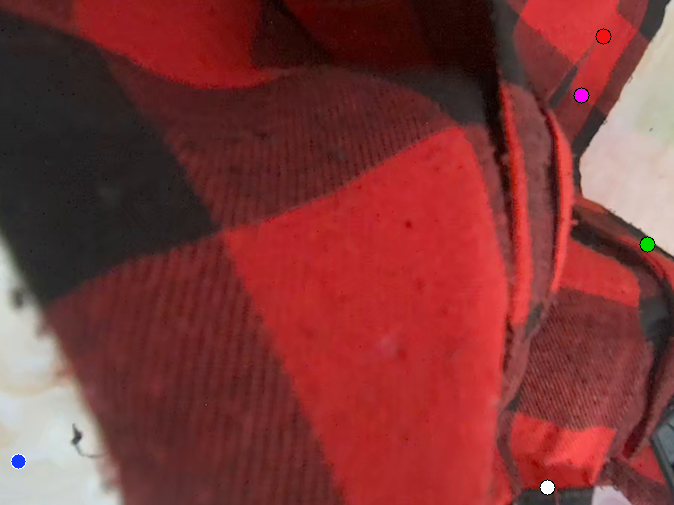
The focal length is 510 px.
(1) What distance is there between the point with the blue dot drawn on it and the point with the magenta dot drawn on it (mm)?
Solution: 232 mm
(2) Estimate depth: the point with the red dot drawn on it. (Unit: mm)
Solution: 192 mm
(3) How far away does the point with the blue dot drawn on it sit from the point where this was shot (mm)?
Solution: 168 mm
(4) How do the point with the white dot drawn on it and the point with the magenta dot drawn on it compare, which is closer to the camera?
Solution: The point with the white dot drawn on it
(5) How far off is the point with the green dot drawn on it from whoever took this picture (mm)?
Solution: 149 mm
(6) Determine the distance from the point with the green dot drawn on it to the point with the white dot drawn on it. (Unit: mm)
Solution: 77 mm
